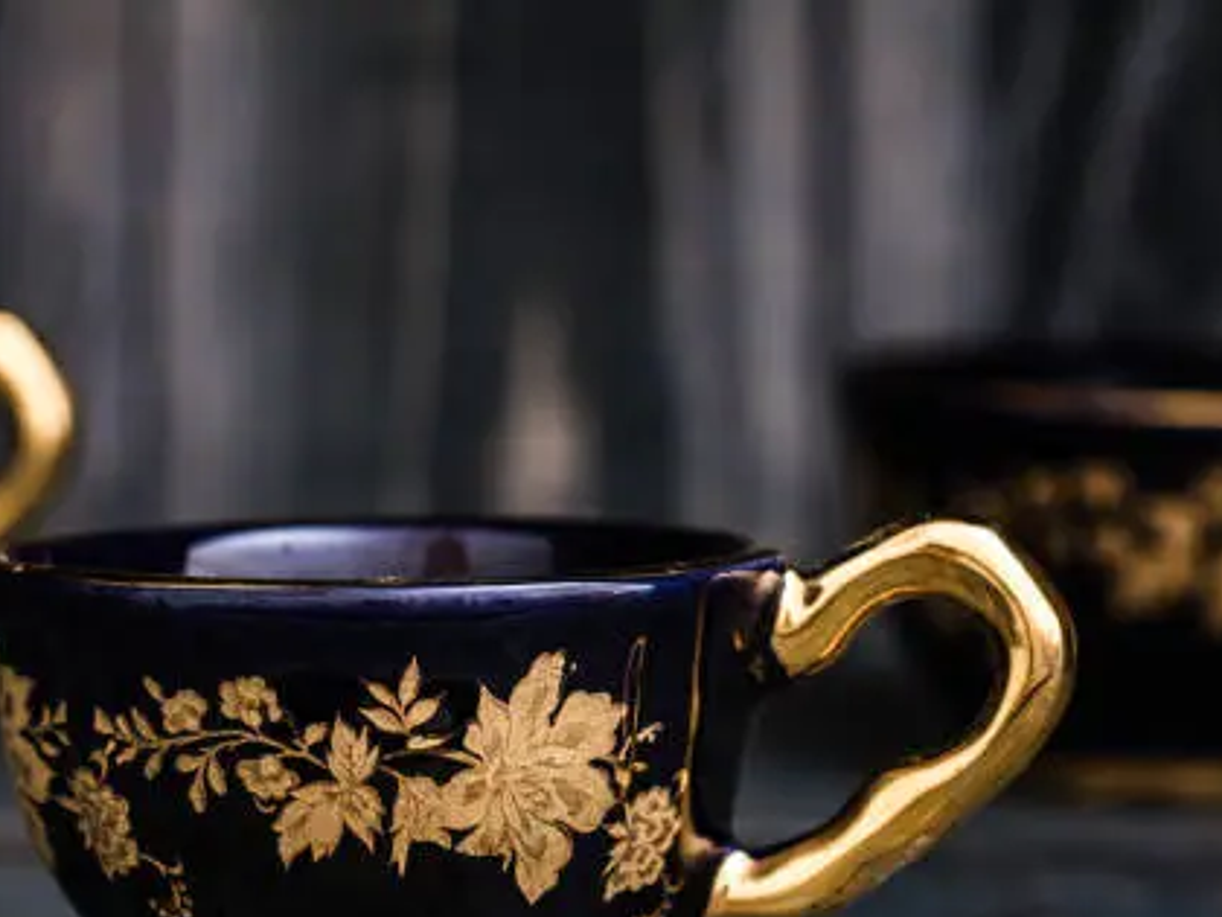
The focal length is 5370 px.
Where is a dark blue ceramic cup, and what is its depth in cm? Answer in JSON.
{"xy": [455, 767], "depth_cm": 53.5}
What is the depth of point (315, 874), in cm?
53.8
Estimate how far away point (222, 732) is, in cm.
53.6
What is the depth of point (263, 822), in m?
0.537
